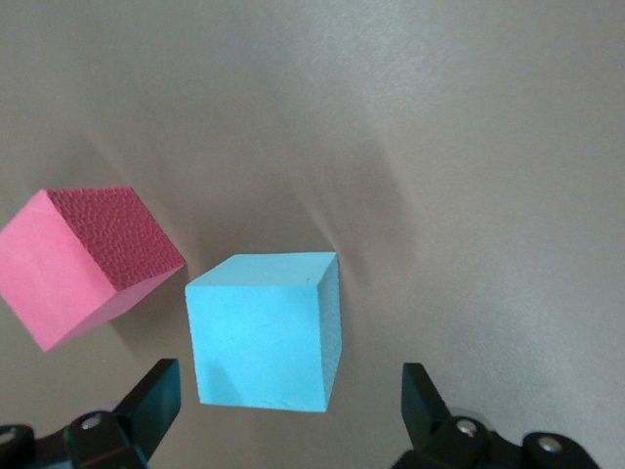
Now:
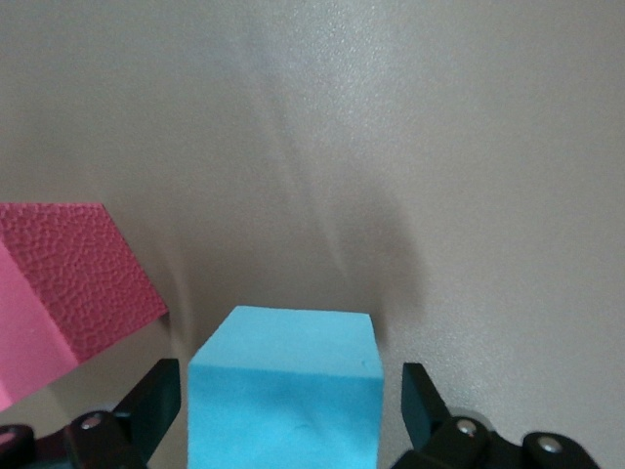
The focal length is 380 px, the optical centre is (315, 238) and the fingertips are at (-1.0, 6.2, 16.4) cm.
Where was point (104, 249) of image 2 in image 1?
[132, 219]
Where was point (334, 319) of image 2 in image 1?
[306, 258]
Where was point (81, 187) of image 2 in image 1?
[113, 175]
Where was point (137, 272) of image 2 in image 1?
[159, 234]
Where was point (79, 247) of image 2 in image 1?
[113, 217]
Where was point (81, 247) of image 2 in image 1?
[115, 217]
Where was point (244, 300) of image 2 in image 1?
[241, 250]
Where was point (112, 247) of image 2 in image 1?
[139, 217]
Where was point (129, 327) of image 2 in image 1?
[153, 272]
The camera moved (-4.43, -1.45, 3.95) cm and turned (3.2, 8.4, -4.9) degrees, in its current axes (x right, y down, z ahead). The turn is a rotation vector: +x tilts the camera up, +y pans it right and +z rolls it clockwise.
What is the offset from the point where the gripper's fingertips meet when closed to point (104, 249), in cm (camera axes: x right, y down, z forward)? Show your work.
In image 1: (132, 219)
Lens distortion: small
Without the rotation = (132, 219) rotated by (-3.2, -8.4, 4.9) degrees = (60, 220)
Shift in x = 60 - 104 = -44 px
Pixels from centre = 60 - 315 = -255 px
Depth = (focal length · move right - pixels from centre · move ahead) / shift = (380 · (-4.43) - (-255) · 3.95) / (-44) = (-1683.4 - (-1007.25)) / (-44) = -676.15 / (-44) = 15.4 cm
Right of the camera ≈ -8.7 cm
Down from the camera ≈ 0.4 cm
From the fingertips = (right, down, depth) - fingertips = (-8.7, 0.4, 15.4) - (-1.0, 6.2, 16.4) = (-7.7, -5.8, -1.0) cm
Is that point where the fingertips would close? no
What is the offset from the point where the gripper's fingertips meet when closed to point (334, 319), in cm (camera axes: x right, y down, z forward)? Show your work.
In image 1: (306, 258)
Lens distortion: small
Without the rotation = (306, 258) rotated by (-3.2, -8.4, 4.9) degrees = (247, 277)
Shift in x = 247 - 334 = -87 px
Pixels from centre = 247 - 315 = -68 px
Depth = (focal length · move right - pixels from centre · move ahead) / shift = (380 · (-4.43) - (-68) · 3.95) / (-87) = (-1683.4 - (-268.6)) / (-87) = -1414.8 / (-87) = 16.3 cm
Right of the camera = (x - centre x) · depth / focal length = (334 - 315) · 16.3 / 380 = 0.8 cm
Down from the camera = (y - centre y) · depth / focal length = (319 - 238) · 16.3 / 380 = 3.5 cm
From the fingertips = (right, down, depth) - fingertips = (0.8, 3.5, 16.3) - (-1.0, 6.2, 16.4) = (1.8, -2.7, -0.1) cm
Is that point where the fingertips would close? no
